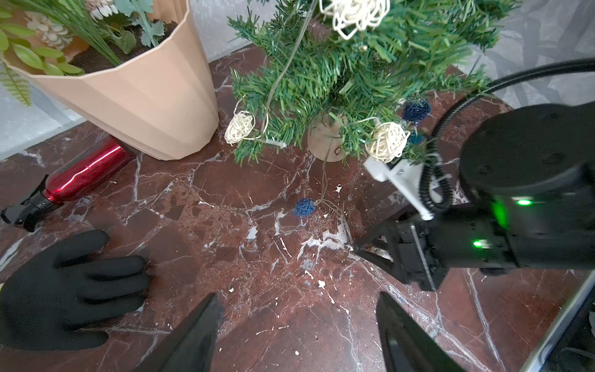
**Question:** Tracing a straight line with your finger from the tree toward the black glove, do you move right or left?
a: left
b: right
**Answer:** a

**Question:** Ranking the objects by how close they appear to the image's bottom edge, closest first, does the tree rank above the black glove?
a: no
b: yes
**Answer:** a

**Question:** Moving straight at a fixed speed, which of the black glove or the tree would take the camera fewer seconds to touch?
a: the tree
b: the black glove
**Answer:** a

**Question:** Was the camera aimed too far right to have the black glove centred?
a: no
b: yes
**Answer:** b

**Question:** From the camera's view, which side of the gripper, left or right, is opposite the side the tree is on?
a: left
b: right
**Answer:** a

